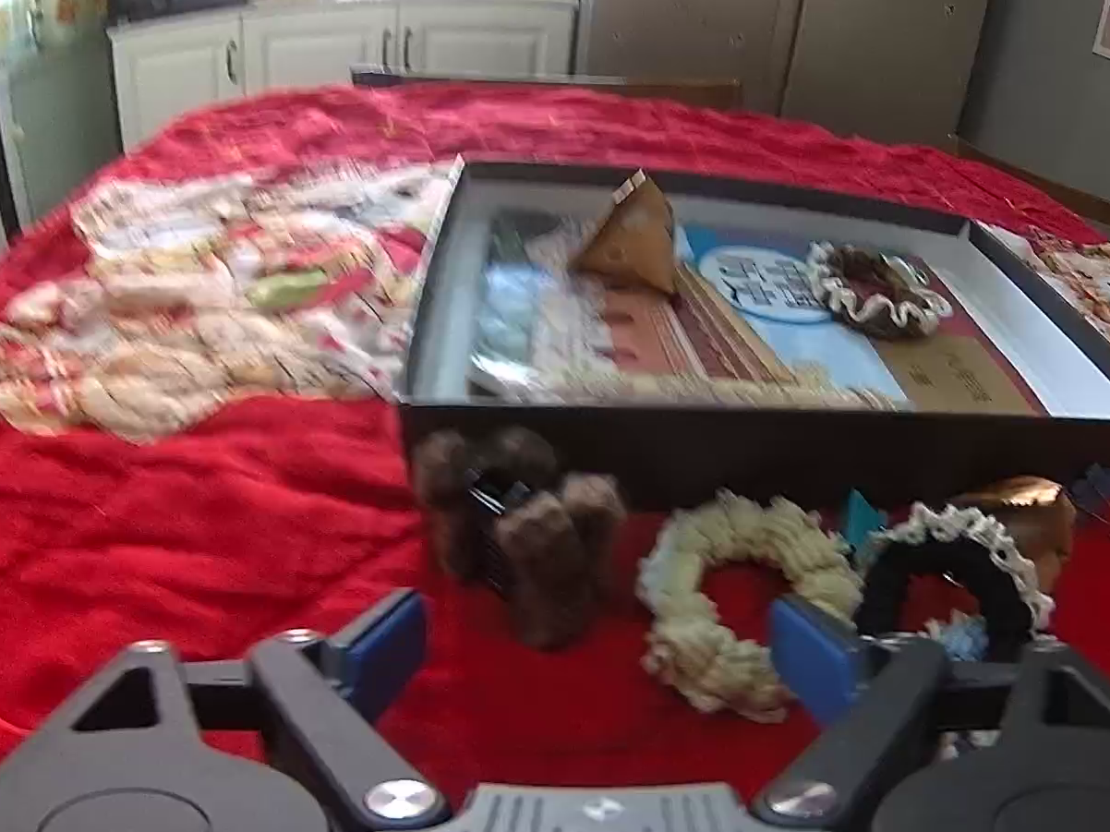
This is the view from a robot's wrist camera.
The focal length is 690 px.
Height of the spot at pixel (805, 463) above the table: 2.0 centimeters
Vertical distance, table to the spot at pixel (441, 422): 3.4 centimeters
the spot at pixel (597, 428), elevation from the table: 3.2 centimeters
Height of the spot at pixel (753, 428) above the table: 3.3 centimeters
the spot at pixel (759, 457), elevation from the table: 2.2 centimeters
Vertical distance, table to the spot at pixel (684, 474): 1.5 centimeters
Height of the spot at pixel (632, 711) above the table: 0.0 centimeters
